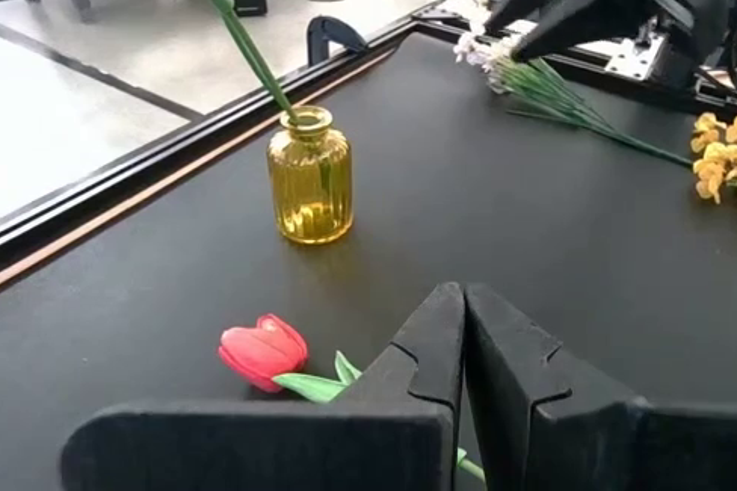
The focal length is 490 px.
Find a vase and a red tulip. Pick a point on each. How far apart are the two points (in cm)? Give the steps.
Vase: at (308, 150), depth ≈ 34.2 cm
Red tulip: at (262, 349), depth ≈ 27.5 cm
Difference across the image ≈ 12.3 cm
Depth difference = 34.2 − 27.5 = 6.7 cm
Total distance = √(difference across the image² + depth difference²) = √(12.3² + 6.7²) = 14.0 cm
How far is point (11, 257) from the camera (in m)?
0.34
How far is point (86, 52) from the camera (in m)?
2.67
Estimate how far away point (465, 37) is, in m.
0.61
